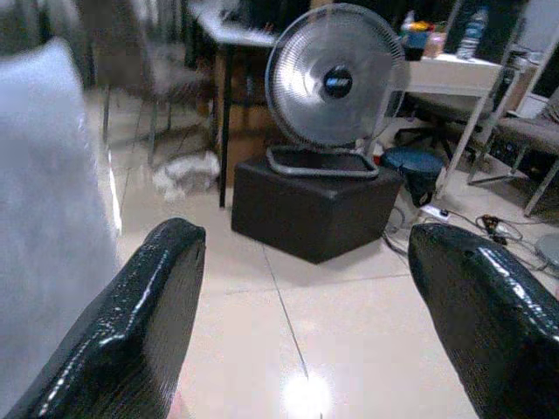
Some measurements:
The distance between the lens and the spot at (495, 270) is 6.9 centimeters.
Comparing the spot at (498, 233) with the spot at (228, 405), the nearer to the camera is the spot at (228, 405).
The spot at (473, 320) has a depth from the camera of 7.3 centimeters.
